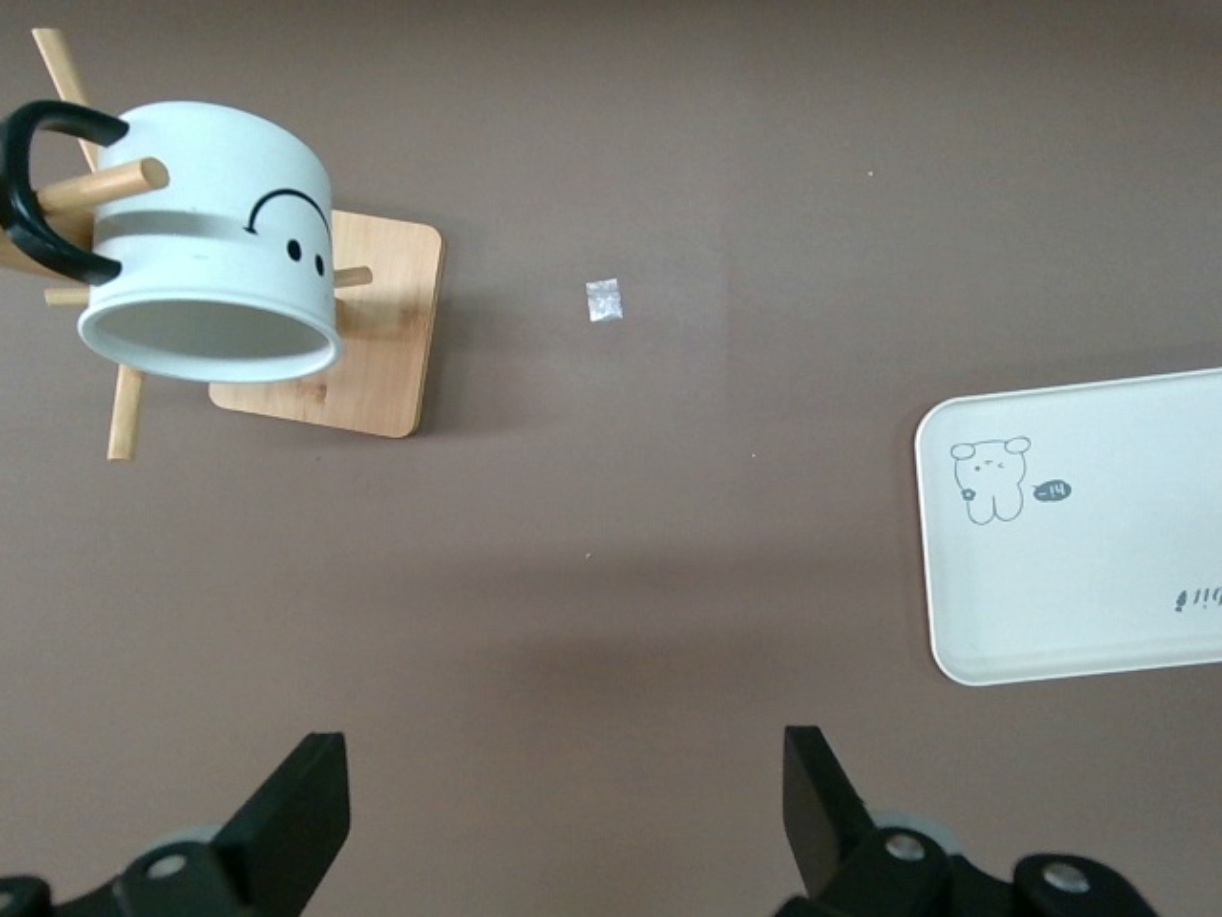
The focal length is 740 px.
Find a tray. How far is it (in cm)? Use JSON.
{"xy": [1072, 501], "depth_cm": 54.9}
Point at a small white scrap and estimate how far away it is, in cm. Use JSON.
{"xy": [600, 291], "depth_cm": 55.2}
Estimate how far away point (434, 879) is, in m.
0.586
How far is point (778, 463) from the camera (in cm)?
55.6
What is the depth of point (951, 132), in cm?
53.5
